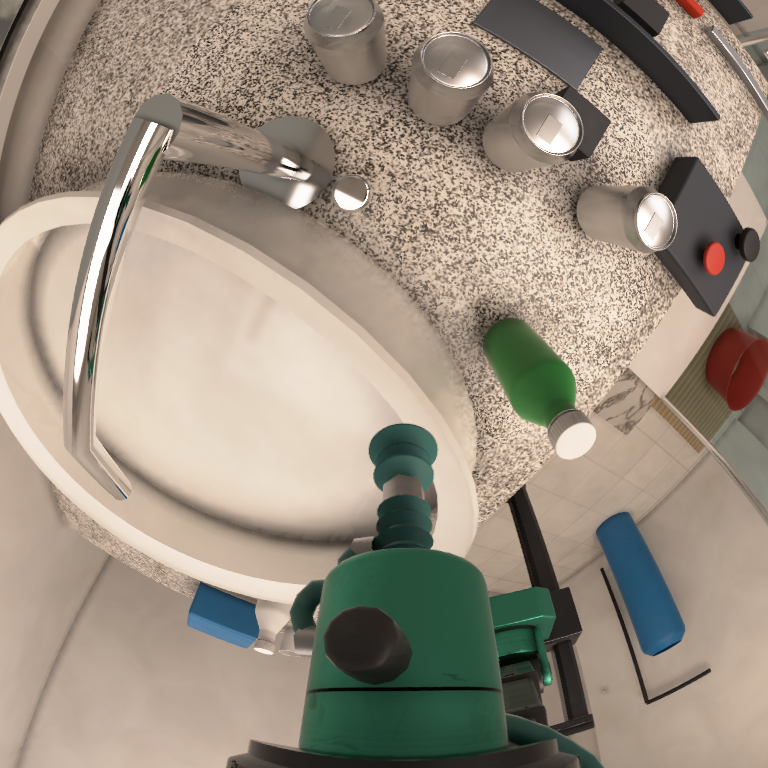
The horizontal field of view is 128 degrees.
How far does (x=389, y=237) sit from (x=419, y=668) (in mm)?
375

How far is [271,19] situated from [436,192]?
0.30 meters

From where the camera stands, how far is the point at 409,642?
47 mm

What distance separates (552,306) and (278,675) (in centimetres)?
190.1

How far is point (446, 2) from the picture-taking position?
0.21m

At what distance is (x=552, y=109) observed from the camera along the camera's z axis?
18.6 cm

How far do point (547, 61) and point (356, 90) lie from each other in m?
0.22

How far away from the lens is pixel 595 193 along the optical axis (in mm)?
276

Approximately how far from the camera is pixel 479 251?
0.36m

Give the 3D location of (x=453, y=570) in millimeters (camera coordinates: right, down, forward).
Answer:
(14, 38, 62)

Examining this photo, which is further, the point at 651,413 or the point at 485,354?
the point at 651,413

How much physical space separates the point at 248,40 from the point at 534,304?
18.74 inches

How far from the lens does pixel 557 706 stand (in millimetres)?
1534

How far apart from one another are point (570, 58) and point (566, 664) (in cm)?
130.8

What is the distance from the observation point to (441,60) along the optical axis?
175mm

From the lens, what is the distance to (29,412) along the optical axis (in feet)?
1.17

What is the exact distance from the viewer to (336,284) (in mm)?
288

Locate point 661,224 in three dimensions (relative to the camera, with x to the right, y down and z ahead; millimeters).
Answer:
(253, -146, 219)

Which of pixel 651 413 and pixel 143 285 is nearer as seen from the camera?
pixel 143 285

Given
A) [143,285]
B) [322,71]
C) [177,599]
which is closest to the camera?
[322,71]

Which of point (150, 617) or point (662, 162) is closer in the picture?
point (662, 162)

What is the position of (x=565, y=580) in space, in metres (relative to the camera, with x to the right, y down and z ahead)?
(1.530, 1.657, 2.298)

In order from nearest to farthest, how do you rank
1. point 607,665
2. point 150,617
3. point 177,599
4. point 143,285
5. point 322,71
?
1. point 322,71
2. point 143,285
3. point 150,617
4. point 177,599
5. point 607,665
